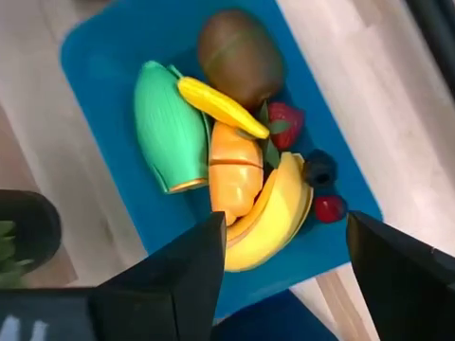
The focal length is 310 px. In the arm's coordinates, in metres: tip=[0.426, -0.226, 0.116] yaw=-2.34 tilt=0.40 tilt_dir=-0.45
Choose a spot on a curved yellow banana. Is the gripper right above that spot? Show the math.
Curved yellow banana: at (269, 223)
Going straight down, the gripper lands at: (296, 202)
Offset right in the picture ≈ -0.018 m
Offset up in the picture ≈ -0.013 m
Picture right, in the arm's axes = (cos(yaw), sin(yaw)) = (cos(-2.34), sin(-2.34)) = (-0.696, -0.718)
Picture up, in the arm's axes = (-sin(yaw), cos(yaw)) = (0.718, -0.696)
Move = offset right × picture right + offset up × picture up = -0.018 × (-0.696, -0.718) + (-0.013) × (0.718, -0.696) = (0.003, 0.022) m
Goal = tip + move = (0.426, -0.226) + (0.003, 0.022) = (0.429, -0.204) m
Length of the move = √(0.003² + 0.022²) = 0.022 m
Lined up (within 0.02 m)? 0.022 ≥ 0.02, so no
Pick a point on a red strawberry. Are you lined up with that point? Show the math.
Red strawberry: at (285, 123)
Going straight down, the gripper lands at: (296, 202)
Offset right in the picture ≈ -0.006 m
Offset up in the picture ≈ 0.051 m
Picture right, in the arm's axes = (cos(yaw), sin(yaw)) = (cos(-2.34), sin(-2.34)) = (-0.696, -0.718)
Picture up, in the arm's axes = (-sin(yaw), cos(yaw)) = (0.718, -0.696)
Move = offset right × picture right + offset up × picture up = -0.006 × (-0.696, -0.718) + 0.051 × (0.718, -0.696) = (0.041, -0.031) m
Goal = tip + move = (0.426, -0.226) + (0.041, -0.031) = (0.467, -0.257) m
Length of the move = √(0.041² + (-0.031)²) = 0.051 m
Lined up (within 0.02 m)? 0.051 ≥ 0.02, so no
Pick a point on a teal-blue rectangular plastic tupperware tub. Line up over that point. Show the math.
Teal-blue rectangular plastic tupperware tub: at (103, 57)
Going straight down, the gripper lands at: (296, 202)
Offset right in the picture ≈ -0.124 m
Offset up in the picture ≈ 0.095 m
Picture right, in the arm's axes = (cos(yaw), sin(yaw)) = (cos(-2.34), sin(-2.34)) = (-0.696, -0.718)
Picture up, in the arm's axes = (-sin(yaw), cos(yaw)) = (0.718, -0.696)
Move = offset right × picture right + offset up × picture up = -0.124 × (-0.696, -0.718) + 0.095 × (0.718, -0.696) = (0.155, 0.023) m
Goal = tip + move = (0.426, -0.226) + (0.155, 0.023) = (0.581, -0.203) m
Length of the move = √(0.155² + 0.023²) = 0.157 m
Lined up to begin with (within 0.02 m)? 0.157 ≥ 0.02, so no
